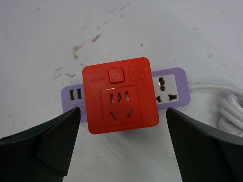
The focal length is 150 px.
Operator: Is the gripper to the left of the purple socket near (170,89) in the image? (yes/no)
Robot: Yes.
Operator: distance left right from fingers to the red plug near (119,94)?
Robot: Left: 0.3 cm.
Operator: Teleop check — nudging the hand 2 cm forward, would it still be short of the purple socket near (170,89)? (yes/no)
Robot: Yes.
